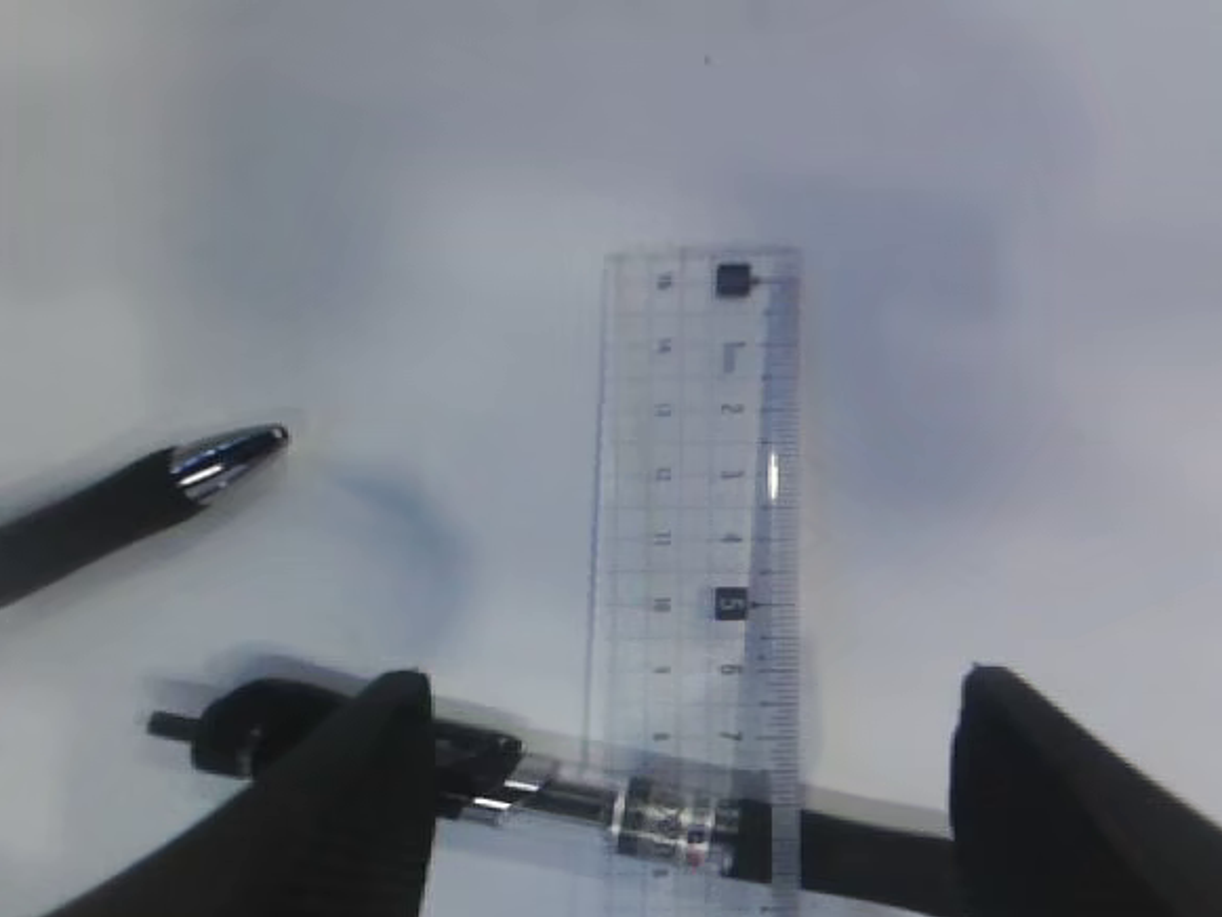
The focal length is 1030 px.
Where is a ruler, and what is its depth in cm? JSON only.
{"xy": [693, 678], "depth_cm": 16.3}
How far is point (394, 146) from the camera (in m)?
0.159
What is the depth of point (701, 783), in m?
0.163
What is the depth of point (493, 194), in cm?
15.9
